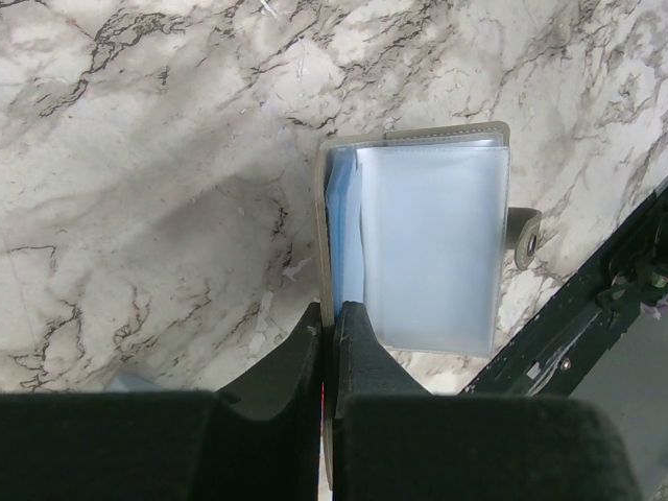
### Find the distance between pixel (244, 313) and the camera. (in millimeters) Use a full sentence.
From the viewpoint of this photo, pixel (244, 313) is 237 mm away.

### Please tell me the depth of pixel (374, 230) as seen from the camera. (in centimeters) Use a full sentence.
From where the picture was taken, pixel (374, 230) is about 18.4 cm away.

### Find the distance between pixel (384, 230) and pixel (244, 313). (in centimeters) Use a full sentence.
A string stretched from pixel (384, 230) to pixel (244, 313) would measure 9.5 cm.

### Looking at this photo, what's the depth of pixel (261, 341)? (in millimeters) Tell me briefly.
The distance between the lens and pixel (261, 341) is 246 mm.

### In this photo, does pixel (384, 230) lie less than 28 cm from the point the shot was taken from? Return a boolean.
True

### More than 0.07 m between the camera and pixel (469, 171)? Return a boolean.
True

